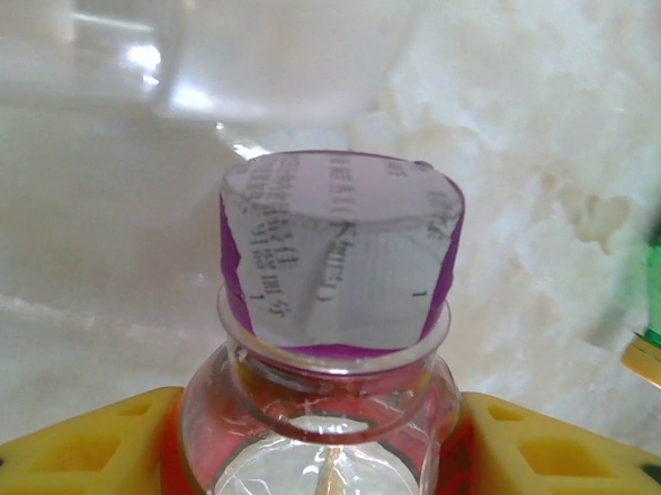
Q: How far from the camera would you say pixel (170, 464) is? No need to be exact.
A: 7 centimeters
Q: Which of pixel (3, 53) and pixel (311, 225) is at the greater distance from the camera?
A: Pixel (3, 53)
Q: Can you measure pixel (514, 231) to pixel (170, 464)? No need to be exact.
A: 16 centimeters
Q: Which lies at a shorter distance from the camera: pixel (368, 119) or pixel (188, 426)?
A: Pixel (188, 426)
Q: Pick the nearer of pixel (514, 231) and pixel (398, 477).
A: Pixel (398, 477)
